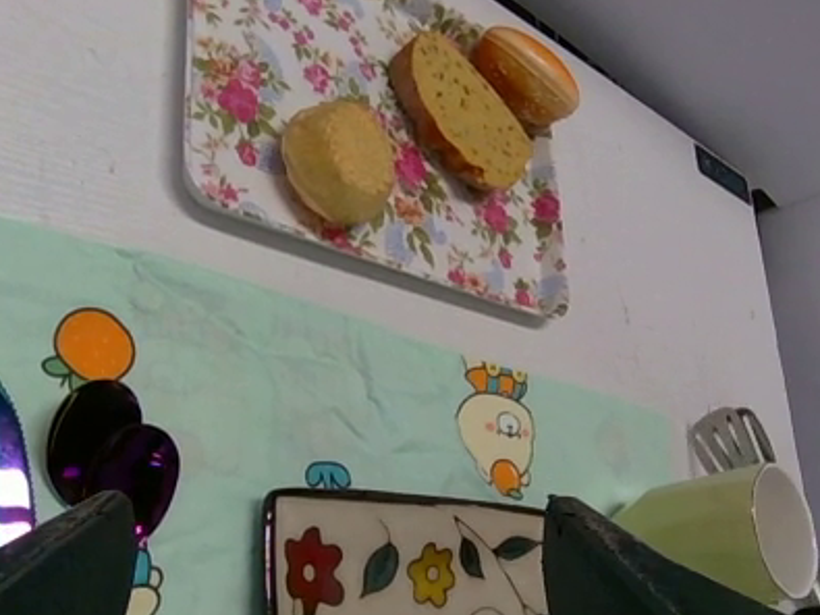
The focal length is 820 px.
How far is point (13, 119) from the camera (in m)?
0.355
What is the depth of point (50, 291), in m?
0.348
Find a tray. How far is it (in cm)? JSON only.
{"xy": [299, 19], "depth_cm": 47.8}
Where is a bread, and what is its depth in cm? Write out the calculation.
Position in the image: (466, 123)
Edges: (401, 52), (514, 182)
Span in pixels = √((514 − 401)² + (182 − 52)²) = 172 px
Real span ≈ 10.9 cm
Depth = focal length × real span / span in pixels = 820 × 10.9 / 172 = 52.0 cm
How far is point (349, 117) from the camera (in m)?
0.429
